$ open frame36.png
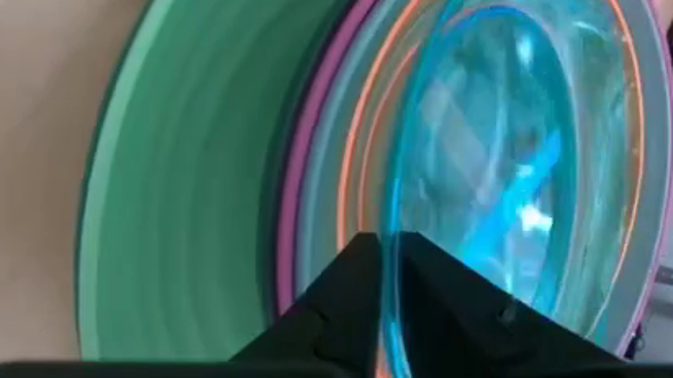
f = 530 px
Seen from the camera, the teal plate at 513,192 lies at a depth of 16.8 centimeters.
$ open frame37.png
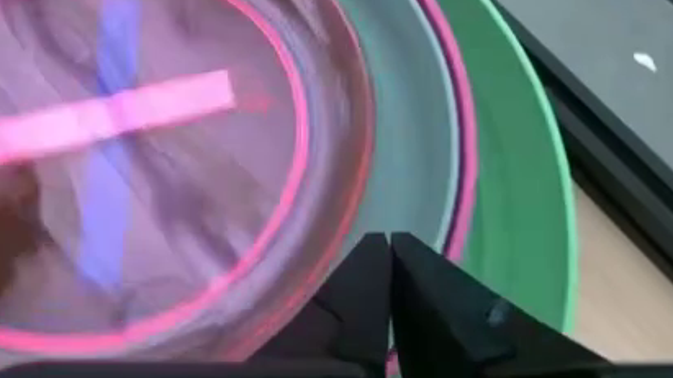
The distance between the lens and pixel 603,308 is 18.6 centimeters.
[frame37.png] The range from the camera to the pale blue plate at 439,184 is 14.8 centimeters.
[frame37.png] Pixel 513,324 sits 6.8 centimeters from the camera.
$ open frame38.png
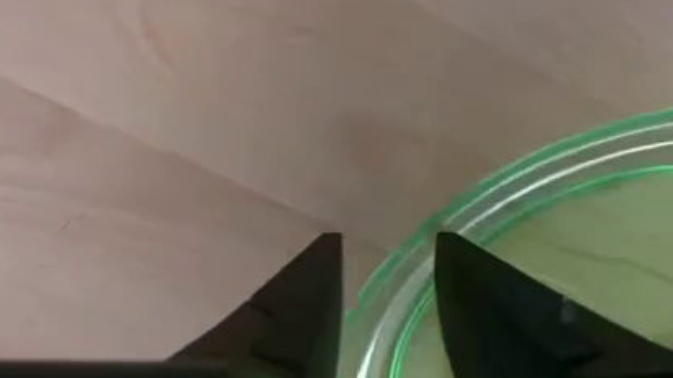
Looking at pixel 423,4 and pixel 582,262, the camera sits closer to pixel 423,4.
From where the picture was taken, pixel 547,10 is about 10.2 centimeters away.
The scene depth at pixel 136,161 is 12.2 centimeters.
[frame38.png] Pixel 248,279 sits 13.8 centimeters from the camera.
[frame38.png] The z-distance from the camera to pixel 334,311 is 8.6 centimeters.
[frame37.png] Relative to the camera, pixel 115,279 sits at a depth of 14.0 centimeters.
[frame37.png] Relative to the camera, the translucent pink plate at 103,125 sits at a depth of 15.4 centimeters.
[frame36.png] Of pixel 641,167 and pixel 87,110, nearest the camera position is pixel 87,110.
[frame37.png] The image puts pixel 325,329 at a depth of 6.6 centimeters.
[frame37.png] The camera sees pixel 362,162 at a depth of 15.1 centimeters.
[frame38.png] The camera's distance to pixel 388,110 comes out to 11.4 centimeters.
